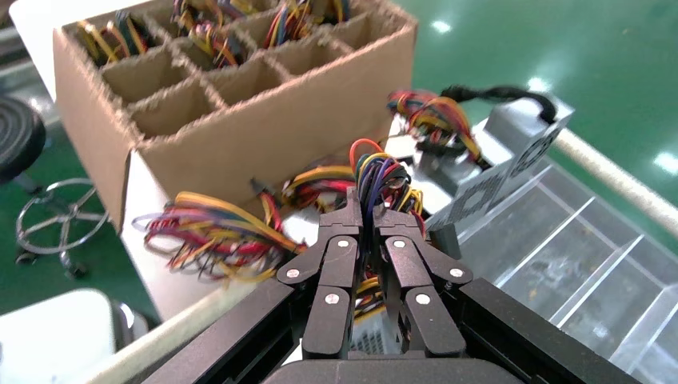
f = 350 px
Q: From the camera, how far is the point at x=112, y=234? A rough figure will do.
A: 1.5 m
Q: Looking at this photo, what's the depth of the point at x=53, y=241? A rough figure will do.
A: 1.4 m
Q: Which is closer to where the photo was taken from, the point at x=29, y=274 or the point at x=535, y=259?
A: The point at x=535, y=259
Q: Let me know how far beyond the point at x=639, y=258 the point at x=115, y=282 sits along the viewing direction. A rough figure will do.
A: 0.9 m
